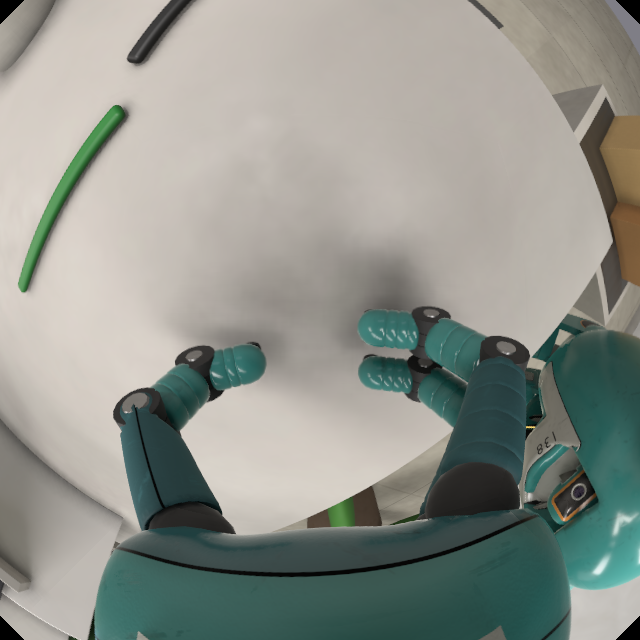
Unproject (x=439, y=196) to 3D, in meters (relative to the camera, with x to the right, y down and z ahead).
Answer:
(0.059, -0.061, 0.110)

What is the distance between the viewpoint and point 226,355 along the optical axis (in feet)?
0.333

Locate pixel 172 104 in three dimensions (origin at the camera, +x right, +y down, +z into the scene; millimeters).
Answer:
(-72, -105, 83)

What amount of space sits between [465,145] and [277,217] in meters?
0.103

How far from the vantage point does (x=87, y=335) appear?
132mm

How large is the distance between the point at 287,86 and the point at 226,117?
0.031 meters

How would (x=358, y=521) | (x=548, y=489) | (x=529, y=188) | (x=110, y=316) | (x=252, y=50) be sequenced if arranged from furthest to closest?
(x=358, y=521) > (x=548, y=489) > (x=110, y=316) > (x=529, y=188) > (x=252, y=50)

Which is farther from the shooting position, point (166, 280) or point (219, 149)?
point (166, 280)

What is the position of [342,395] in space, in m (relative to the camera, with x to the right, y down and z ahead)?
(0.014, 0.047, 0.158)

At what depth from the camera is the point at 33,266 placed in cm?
10.2

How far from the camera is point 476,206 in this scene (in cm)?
11.2

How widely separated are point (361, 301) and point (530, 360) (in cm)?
173.6

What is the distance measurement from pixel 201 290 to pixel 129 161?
83mm

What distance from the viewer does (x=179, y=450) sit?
59mm

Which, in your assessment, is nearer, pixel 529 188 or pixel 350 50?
pixel 350 50

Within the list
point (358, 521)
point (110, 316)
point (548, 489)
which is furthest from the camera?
point (358, 521)

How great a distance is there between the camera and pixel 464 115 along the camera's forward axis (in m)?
0.091

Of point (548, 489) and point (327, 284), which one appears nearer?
point (327, 284)

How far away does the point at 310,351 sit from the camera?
14.3cm

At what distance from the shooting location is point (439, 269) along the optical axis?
0.127 meters

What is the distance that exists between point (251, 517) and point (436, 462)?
72.78 inches

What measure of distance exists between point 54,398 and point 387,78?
14.35 inches

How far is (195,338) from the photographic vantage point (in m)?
0.137
